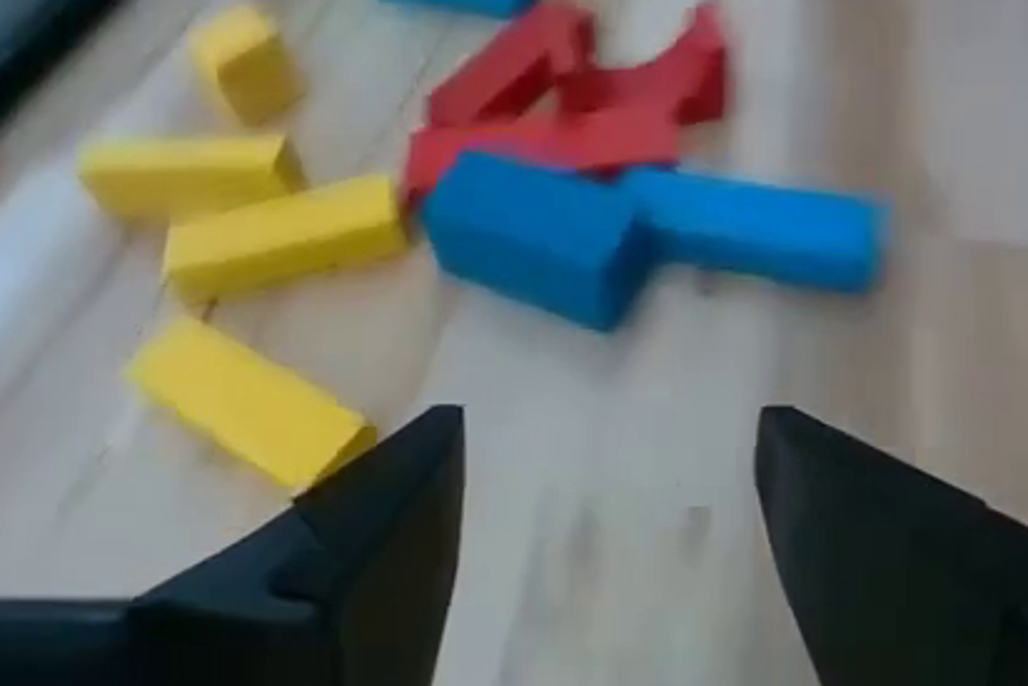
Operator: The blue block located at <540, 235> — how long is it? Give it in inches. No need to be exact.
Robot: 3 in
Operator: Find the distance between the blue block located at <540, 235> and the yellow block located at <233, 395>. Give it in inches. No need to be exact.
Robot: 4 in
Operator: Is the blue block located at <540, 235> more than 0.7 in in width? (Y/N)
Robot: Y
